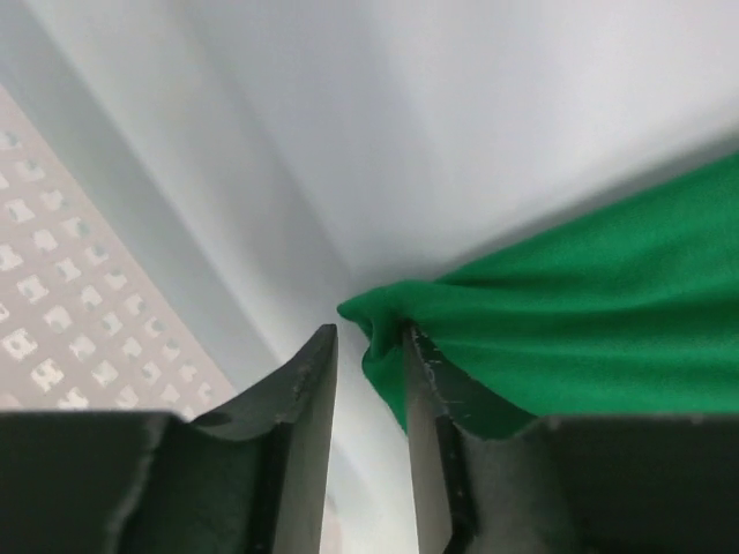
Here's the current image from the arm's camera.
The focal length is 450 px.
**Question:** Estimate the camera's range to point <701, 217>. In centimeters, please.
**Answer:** 10.8 cm

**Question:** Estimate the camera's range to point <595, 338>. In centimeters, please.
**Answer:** 13.0 cm

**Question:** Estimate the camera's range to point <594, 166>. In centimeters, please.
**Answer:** 11.5 cm

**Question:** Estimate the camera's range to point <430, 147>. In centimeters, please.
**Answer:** 12.6 cm

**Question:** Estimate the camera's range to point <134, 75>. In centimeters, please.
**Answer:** 13.8 cm

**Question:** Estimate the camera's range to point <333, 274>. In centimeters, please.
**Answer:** 15.9 cm

